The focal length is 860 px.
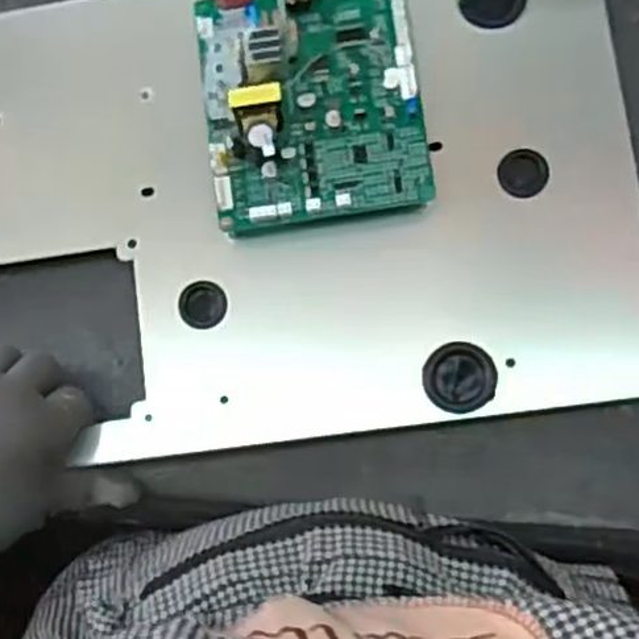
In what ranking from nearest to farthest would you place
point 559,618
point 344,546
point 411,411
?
1. point 559,618
2. point 344,546
3. point 411,411

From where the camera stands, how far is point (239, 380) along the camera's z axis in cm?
52.7

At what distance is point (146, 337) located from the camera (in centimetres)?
52.8

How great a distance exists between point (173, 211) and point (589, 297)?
0.260 meters

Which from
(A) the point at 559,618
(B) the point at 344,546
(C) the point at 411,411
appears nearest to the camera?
(A) the point at 559,618

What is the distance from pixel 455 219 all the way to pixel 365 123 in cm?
8.1

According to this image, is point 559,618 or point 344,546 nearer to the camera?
point 559,618

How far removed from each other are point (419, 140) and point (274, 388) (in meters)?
0.172

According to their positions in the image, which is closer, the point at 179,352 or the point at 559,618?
the point at 559,618

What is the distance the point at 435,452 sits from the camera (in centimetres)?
52.6

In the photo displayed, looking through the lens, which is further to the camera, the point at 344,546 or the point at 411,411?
the point at 411,411

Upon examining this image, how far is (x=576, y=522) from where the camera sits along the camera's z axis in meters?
0.522

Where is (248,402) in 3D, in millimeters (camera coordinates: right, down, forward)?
(-45, 52, 524)

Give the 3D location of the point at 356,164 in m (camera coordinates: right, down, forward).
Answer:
(0.020, -0.092, 0.526)

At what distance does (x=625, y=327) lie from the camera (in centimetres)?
52.5

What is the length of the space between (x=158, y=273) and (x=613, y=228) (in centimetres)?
27.7

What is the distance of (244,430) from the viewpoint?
20.58 inches

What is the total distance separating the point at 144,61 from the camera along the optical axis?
56.4cm

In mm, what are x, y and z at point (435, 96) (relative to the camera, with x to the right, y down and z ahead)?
(71, -140, 563)

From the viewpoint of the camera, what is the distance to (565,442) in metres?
0.531

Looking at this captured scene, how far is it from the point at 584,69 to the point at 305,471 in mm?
305

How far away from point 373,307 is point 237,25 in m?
0.197

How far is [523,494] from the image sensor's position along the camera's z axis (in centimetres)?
52.4
